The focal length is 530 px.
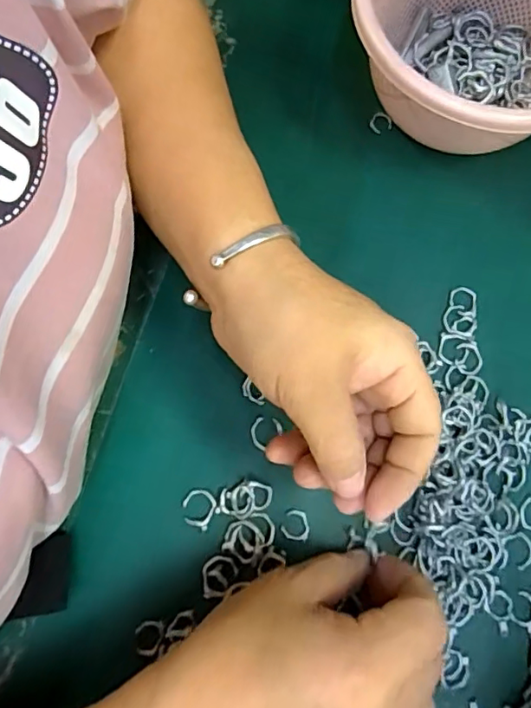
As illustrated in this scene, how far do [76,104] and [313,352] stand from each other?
0.12 meters

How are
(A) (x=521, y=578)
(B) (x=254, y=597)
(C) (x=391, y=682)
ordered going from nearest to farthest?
(C) (x=391, y=682)
(B) (x=254, y=597)
(A) (x=521, y=578)

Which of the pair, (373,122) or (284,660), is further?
(373,122)

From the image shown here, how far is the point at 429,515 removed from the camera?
28.5cm

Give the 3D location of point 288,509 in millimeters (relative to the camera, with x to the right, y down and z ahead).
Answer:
(13, 76, 300)

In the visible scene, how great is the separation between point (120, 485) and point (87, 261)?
0.14 m

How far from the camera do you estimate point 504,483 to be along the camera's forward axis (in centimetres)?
29.3

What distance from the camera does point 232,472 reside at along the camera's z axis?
0.989 feet

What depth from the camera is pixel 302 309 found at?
7.99 inches

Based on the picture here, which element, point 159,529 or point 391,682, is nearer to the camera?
point 391,682

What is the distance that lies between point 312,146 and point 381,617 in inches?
10.15

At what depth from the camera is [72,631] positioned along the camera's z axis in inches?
11.75

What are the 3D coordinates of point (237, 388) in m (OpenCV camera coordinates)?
(-0.014, 0.015, 0.306)

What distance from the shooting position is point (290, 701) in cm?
21.4

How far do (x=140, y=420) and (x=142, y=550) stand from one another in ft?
0.21

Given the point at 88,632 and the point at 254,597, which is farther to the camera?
the point at 88,632

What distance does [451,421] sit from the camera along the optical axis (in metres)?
0.29

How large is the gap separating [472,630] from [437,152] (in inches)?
10.21

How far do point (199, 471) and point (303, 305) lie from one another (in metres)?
0.14

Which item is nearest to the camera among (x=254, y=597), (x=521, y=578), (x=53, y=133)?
(x=53, y=133)

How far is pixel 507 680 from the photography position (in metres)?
0.29

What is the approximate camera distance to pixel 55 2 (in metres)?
0.15

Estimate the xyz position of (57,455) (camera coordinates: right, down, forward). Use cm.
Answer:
(-8.0, 3.6, 22.7)
